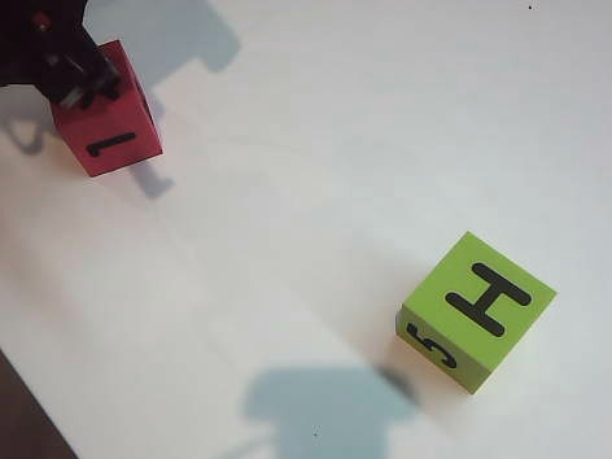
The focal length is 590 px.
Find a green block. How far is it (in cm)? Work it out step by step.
Location: (479, 301)
Endpoints: (430, 359), (509, 261)
Size in the image = √((509 − 430)² + (359 − 261)²) = 126 px
True size ≈ 6.4 cm
Depth = focal length × true size / size in the image = 590 × 6.4 / 126 = 30.0 cm
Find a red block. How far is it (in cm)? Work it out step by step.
Location: (112, 135)
Endpoints: (60, 132), (142, 94)
Size in the image = √((142 − 60)² + (132 − 94)²) = 90 px
True size ≈ 5.3 cm
Depth = focal length × true size / size in the image = 590 × 5.3 / 90 = 34.7 cm
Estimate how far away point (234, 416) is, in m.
0.32
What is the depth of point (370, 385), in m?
0.32
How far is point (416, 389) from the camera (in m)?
0.32
